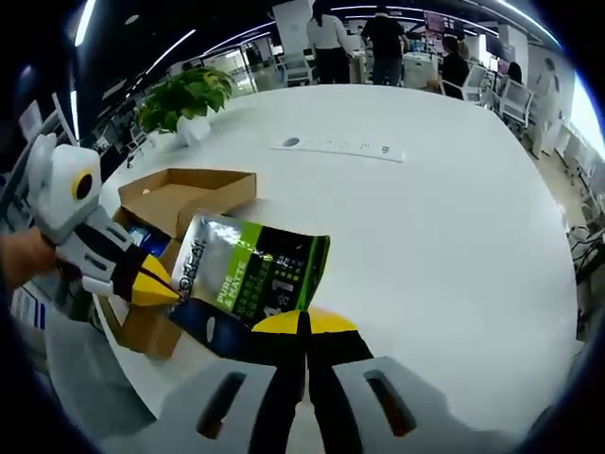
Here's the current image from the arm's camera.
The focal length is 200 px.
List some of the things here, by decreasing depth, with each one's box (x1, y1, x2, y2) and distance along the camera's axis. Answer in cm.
white office chair: [280, 53, 314, 87]; 247.6 cm
green potted plant: [138, 67, 233, 146]; 47.1 cm
white power strip: [271, 137, 404, 163]; 36.3 cm
brown cardboard box: [99, 168, 256, 358]; 32.1 cm

